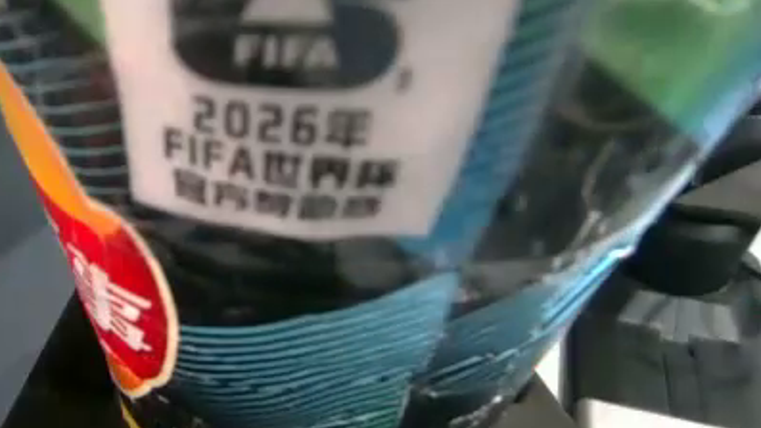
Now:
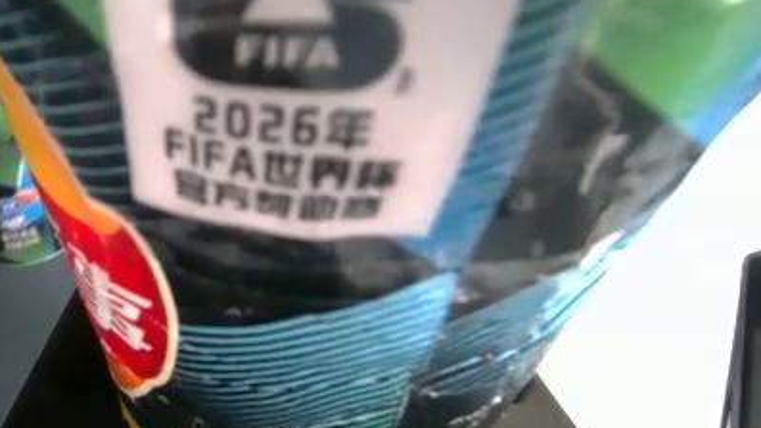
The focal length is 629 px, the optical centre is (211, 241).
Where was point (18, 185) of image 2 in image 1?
hidden
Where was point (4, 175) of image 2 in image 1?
hidden
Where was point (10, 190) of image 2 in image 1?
hidden
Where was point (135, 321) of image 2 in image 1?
on the gripper
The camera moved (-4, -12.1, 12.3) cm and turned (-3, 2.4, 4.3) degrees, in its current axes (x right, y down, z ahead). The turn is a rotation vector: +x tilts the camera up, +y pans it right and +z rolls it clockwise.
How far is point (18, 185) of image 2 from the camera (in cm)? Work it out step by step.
Same point in image 1: hidden, so can't triangulate
Estimated depth: about 26.8 cm
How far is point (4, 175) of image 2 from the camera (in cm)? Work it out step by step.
Same point in image 1: hidden, so can't triangulate
Estimated depth: about 26.3 cm
